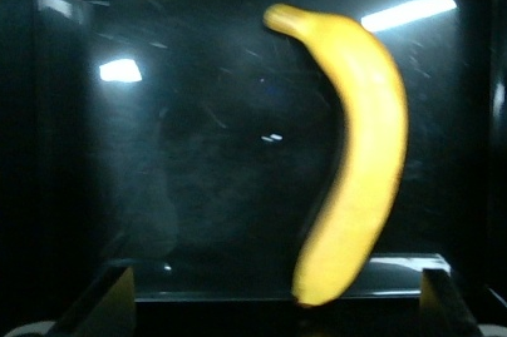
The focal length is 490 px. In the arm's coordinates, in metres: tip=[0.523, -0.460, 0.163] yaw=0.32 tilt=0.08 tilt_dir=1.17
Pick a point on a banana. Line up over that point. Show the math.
Banana: at (355, 62)
Where the gripper would land: (280, 198)
Offset right in the picture ≈ 0.047 m
Offset up in the picture ≈ 0.088 m
Picture right, in the arm's axes = (cos(yaw), sin(yaw)) = (cos(0.32), sin(0.32)) = (0.949, 0.315)
Picture up, in the arm's axes = (-sin(yaw), cos(yaw)) = (-0.315, 0.949)
Move = offset right × picture right + offset up × picture up = 0.047 × (0.949, 0.315) + 0.088 × (-0.315, 0.949) = (0.017, 0.098) m
New position = tip + move = (0.523, -0.460) + (0.017, 0.098) = (0.540, -0.362) m
Length of the move = √(0.017² + 0.098²) = 0.099 m
Lined up before the move (within 0.02 m)? 0.099 ≥ 0.02, so no
